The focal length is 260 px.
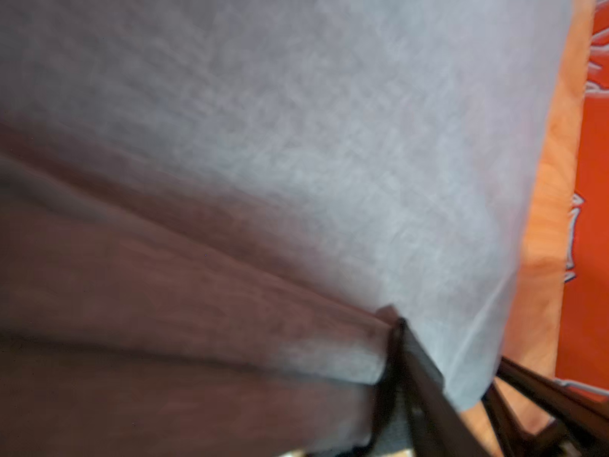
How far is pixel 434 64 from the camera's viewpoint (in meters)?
0.083

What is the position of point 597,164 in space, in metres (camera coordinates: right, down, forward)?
(0.550, -0.113, 0.422)

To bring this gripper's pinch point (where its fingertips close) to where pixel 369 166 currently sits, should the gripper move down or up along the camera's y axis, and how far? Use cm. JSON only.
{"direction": "up", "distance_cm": 6.6}

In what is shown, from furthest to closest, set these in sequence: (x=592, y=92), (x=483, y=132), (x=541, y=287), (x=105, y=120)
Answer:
(x=592, y=92), (x=541, y=287), (x=483, y=132), (x=105, y=120)

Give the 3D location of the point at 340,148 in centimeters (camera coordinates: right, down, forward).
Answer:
(1.1, -2.1, 7.2)

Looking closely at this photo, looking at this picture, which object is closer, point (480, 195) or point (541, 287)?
point (480, 195)

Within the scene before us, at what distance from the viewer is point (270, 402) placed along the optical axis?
7.3cm

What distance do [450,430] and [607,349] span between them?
2.053 feet

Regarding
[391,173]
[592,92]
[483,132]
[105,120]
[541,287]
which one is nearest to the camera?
[105,120]

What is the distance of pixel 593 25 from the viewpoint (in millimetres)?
428

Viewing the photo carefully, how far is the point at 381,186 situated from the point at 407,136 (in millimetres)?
19

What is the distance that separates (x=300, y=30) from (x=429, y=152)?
0.189 ft

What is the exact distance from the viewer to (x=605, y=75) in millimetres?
416

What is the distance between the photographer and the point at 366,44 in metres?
0.070

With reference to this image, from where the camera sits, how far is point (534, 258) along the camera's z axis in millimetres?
299

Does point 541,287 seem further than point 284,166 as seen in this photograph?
Yes

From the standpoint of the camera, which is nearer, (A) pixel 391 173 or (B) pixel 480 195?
(A) pixel 391 173

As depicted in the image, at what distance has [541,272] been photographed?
12.69 inches

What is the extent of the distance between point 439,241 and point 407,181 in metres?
0.034

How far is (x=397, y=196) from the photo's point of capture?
86 millimetres

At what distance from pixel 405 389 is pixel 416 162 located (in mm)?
75

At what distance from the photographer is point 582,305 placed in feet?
1.411

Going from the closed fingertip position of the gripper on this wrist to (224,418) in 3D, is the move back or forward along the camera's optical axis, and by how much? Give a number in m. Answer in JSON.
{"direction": "back", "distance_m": 0.027}

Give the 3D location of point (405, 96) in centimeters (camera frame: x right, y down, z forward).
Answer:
(3.3, -4.0, 7.9)

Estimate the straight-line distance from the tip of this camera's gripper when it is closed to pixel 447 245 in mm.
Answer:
69

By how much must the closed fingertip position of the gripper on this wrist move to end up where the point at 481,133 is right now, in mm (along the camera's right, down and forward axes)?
(69, -88, 10)

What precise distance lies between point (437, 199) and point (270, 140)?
7.0 centimetres
